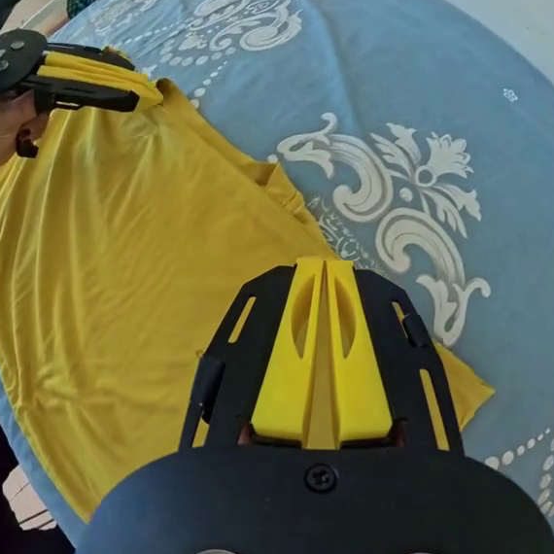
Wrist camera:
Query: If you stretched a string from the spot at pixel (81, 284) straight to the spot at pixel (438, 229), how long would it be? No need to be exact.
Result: 0.43 m.
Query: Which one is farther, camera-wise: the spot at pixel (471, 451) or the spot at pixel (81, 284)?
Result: The spot at pixel (81, 284).
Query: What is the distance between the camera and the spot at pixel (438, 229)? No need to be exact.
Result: 0.25 m.
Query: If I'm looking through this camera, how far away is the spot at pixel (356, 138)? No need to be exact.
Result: 0.28 m.
